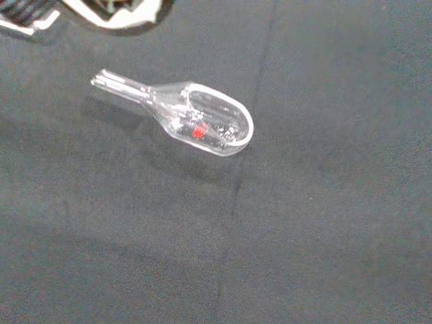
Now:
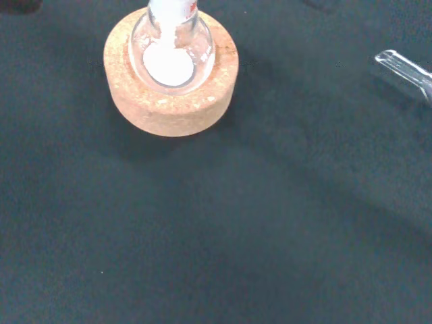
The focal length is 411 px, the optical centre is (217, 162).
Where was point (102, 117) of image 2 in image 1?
out of view
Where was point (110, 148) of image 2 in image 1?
out of view
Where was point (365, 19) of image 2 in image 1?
[91, 46]
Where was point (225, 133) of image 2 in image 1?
out of view
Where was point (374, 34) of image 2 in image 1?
[101, 59]
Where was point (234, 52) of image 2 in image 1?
out of view
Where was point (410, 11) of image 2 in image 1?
[143, 32]
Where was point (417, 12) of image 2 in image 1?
[151, 32]
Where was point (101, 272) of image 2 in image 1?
out of view
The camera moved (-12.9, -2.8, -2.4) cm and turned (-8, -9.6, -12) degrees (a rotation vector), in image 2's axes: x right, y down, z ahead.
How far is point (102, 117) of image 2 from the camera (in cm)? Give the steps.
In image 1: out of view, so can't triangulate
Estimated depth ≈ 25.5 cm
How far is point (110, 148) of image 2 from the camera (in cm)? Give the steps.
In image 1: out of view, so can't triangulate
Estimated depth ≈ 24.7 cm
